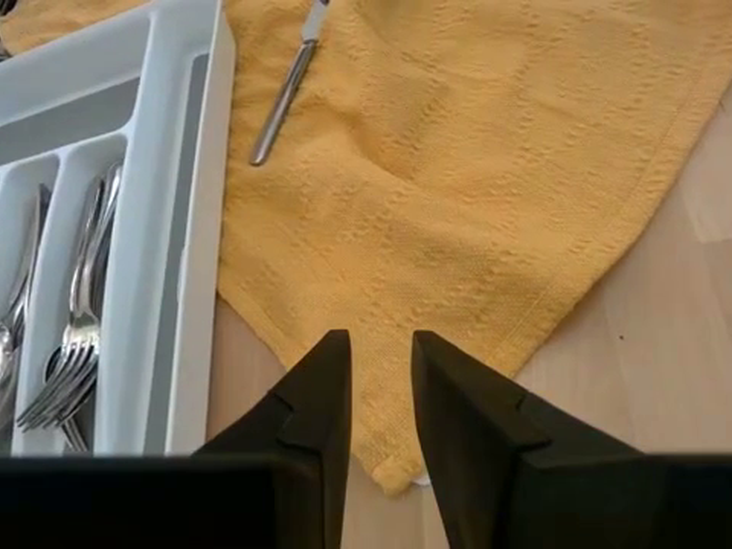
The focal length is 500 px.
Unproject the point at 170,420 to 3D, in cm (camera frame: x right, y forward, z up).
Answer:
(-9.3, 23.0, -6.9)

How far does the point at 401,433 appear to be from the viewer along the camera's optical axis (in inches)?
9.52

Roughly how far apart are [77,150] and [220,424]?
22.7 cm

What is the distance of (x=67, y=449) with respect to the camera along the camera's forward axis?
0.28 m

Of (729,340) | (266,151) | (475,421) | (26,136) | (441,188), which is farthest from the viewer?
(26,136)

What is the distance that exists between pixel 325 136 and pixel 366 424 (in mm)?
191

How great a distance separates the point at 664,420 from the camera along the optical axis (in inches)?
8.80

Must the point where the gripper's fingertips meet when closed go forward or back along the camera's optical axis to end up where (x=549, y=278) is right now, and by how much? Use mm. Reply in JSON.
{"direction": "forward", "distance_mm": 128}

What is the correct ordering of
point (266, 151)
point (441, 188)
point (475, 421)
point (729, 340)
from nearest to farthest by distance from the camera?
1. point (475, 421)
2. point (729, 340)
3. point (441, 188)
4. point (266, 151)

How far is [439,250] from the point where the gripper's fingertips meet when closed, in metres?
0.16

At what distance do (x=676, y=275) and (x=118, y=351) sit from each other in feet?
0.98

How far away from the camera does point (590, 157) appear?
27.9 centimetres

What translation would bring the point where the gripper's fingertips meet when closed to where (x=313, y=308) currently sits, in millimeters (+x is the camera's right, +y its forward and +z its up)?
(-33, 170, -1)

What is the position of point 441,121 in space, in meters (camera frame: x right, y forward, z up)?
(0.047, 0.317, 0.097)

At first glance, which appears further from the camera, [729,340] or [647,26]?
[647,26]

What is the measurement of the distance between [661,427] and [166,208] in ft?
1.05

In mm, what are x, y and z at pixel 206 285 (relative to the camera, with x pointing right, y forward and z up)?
(-95, 291, -7)

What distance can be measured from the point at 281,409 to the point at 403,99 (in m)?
0.27

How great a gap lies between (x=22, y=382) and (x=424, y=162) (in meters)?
0.28

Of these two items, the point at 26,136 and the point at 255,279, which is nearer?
the point at 255,279

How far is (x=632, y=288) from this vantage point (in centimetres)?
24.9

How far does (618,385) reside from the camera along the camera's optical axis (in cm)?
23.3

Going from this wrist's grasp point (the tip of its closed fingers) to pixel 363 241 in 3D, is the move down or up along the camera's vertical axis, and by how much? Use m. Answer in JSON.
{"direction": "up", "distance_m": 0.037}

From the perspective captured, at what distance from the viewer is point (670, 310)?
0.24m

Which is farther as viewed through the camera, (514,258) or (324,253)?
(324,253)

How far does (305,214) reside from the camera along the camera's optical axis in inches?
12.33

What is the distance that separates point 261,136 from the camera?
0.35 m
